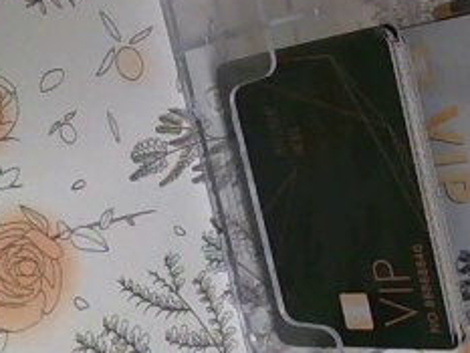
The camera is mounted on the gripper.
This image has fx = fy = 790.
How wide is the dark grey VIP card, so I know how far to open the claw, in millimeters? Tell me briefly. 47 mm wide.
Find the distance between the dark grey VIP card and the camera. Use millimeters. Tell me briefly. 216 mm, roughly.
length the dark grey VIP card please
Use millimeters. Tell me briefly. around 86 mm
